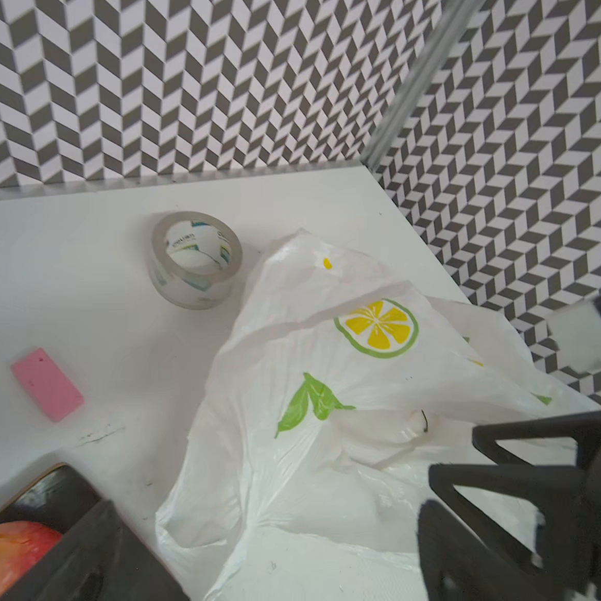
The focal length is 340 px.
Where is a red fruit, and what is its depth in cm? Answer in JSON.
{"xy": [16, 544], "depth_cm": 21.9}
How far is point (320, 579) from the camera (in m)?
0.317
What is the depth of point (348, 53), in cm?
50.6
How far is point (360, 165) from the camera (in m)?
0.731
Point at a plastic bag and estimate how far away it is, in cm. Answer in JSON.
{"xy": [359, 374], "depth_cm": 26.4}
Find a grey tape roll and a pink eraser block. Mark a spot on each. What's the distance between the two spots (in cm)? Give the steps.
Grey tape roll: at (194, 258), depth ≈ 44.5 cm
Pink eraser block: at (44, 380), depth ≈ 30.9 cm
Difference across the image ≈ 16.7 cm
Depth difference = 44.5 - 30.9 = 13.6 cm
Straight-line distance = sqrt(difference across the image^2 + depth difference^2) = sqrt(16.7^2 + 13.6^2) = 21.5 cm
